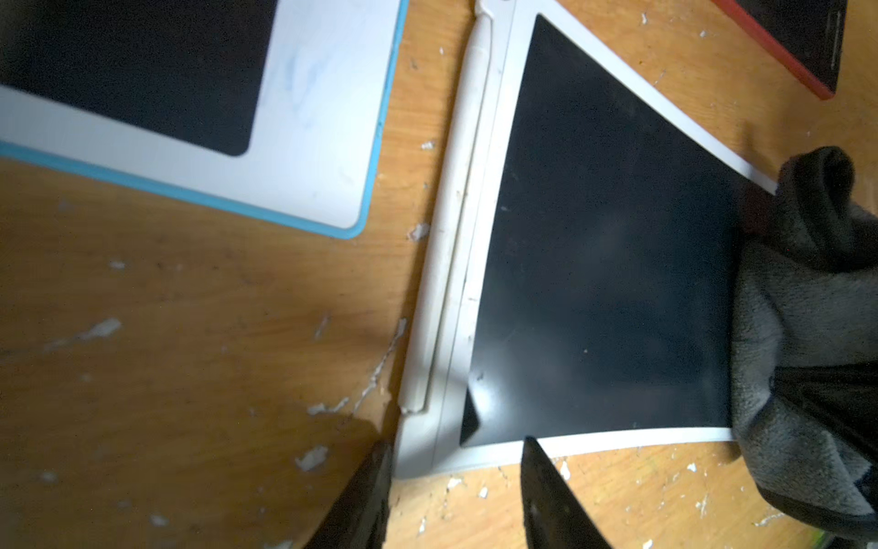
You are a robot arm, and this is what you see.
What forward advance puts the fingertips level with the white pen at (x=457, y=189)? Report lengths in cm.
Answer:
3.6
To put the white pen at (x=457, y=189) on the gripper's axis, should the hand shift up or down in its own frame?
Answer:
up
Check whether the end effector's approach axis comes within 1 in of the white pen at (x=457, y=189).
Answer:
no
